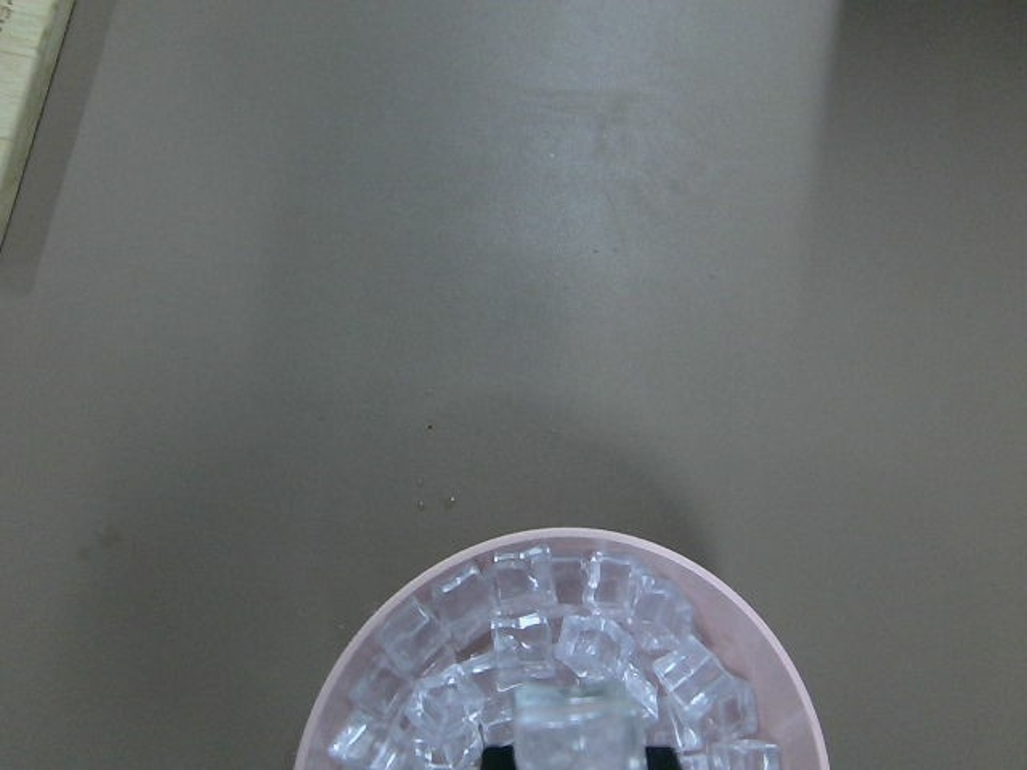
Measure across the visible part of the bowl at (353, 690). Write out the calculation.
Physical size ≈ 16.4 cm
Edges: (347, 649), (782, 649)
Apparent size = 782 - 347 = 435 px
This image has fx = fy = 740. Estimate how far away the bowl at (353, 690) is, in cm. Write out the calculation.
Depth = focal length × physical size / apparent size = 740 × 16.4 / 435 = 27.9 cm
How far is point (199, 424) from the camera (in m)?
0.368
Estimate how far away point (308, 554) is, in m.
0.364
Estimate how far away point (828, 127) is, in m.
0.427
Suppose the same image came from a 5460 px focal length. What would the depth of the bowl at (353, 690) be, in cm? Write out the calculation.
Depth = focal length × physical size / apparent size = 5460 × 16.4 / 435 = 205.8 cm
